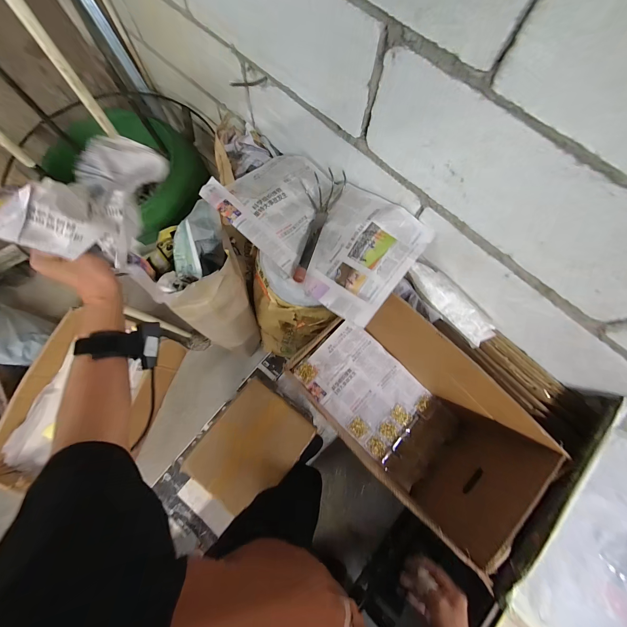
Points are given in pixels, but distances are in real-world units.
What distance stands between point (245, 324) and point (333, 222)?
0.508 meters

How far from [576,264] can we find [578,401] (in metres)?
0.437

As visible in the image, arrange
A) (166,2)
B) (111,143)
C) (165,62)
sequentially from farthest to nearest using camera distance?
(165,62), (166,2), (111,143)

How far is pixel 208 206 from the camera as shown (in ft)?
2.364

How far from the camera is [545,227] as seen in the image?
1.464 feet

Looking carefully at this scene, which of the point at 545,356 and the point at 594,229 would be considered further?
the point at 545,356

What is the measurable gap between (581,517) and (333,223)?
826 millimetres

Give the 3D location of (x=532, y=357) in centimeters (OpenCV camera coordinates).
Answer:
(58.5, 11.8, 70.3)

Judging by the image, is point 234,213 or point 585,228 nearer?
point 585,228

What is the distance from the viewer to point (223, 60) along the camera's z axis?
29.31 inches

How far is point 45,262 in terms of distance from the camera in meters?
0.329

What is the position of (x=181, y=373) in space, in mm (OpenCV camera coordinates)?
(-650, 295, 1296)

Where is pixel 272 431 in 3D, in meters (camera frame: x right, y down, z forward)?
(-0.126, 0.366, 0.819)

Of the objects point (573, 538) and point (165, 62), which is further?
point (165, 62)

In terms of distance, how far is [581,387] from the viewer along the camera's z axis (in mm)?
659

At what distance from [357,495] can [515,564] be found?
0.781 metres

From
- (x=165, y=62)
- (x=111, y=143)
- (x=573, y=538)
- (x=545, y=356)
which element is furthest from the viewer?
(x=165, y=62)

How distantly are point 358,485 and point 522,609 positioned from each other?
30.51 inches

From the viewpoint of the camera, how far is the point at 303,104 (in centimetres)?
64.2

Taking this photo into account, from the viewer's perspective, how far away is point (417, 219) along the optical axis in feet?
2.064

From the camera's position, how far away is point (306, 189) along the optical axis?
73.1 centimetres

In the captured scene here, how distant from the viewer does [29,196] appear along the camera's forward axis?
0.286 m

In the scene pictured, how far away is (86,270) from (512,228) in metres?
0.687
